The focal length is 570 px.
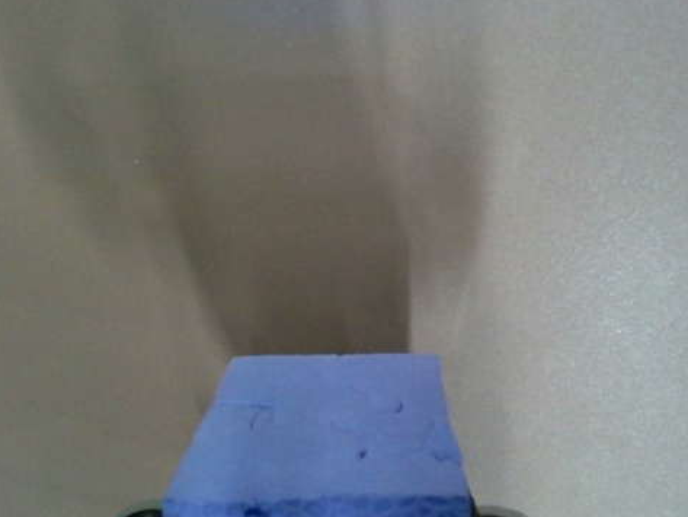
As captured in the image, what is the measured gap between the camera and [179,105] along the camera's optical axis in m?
0.18

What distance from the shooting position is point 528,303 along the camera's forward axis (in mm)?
178

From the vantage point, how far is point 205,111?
0.18 m

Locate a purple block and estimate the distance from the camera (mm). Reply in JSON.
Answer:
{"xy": [320, 497], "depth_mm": 104}

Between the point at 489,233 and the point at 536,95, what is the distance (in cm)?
4.2

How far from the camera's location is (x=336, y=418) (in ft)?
0.42

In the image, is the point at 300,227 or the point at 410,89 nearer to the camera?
the point at 410,89

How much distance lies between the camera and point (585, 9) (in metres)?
0.14

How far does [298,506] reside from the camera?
0.339 ft

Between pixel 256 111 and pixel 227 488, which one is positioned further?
pixel 256 111

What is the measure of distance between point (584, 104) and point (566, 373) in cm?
8.7

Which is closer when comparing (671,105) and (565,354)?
(671,105)

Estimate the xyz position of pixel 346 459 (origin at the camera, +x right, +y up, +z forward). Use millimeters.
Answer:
(1, -41, 114)

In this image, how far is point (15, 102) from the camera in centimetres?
18.8

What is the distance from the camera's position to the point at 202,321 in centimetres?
20.5

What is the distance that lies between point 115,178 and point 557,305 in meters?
0.15

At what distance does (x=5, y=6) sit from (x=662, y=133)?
0.20 m

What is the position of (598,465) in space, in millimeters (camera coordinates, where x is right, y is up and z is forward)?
(91, -74, 195)
